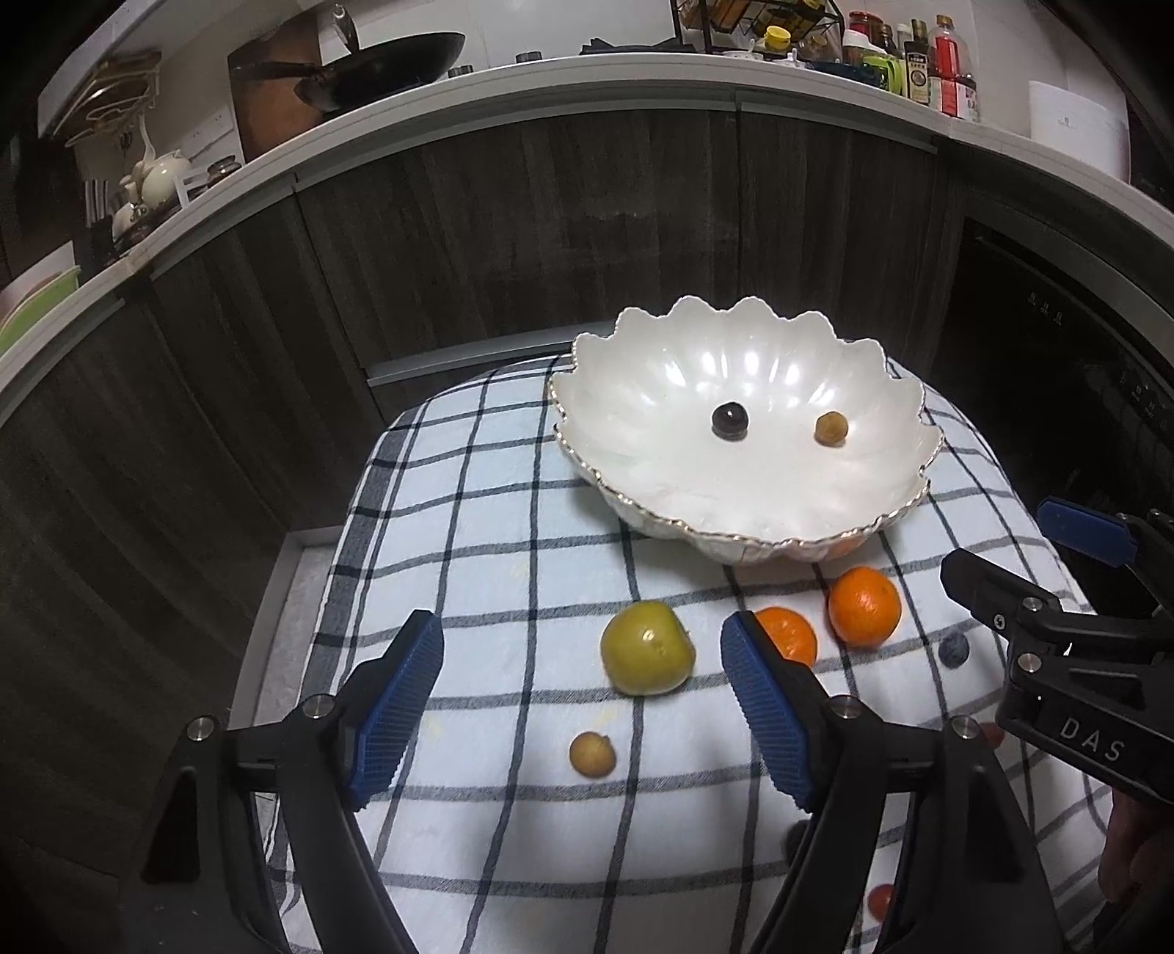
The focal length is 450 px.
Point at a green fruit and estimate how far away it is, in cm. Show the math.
Pixel: (646, 647)
Edge pixels: (605, 670), (685, 630)
Apparent size = √((685 - 605)² + (670 - 630)²) = 89 px
Actual size ≈ 4.3 cm
Depth = focal length · actual size / apparent size = 450 · 4.3 / 89 = 21.7 cm
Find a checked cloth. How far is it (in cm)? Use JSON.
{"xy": [499, 849], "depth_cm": 16.9}
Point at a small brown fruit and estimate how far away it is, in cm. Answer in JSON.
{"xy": [829, 425], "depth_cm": 31.3}
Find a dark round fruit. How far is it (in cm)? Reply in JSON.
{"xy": [731, 419], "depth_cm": 32.8}
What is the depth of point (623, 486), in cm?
30.1
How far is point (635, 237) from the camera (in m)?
0.524
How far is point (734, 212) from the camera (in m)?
0.493
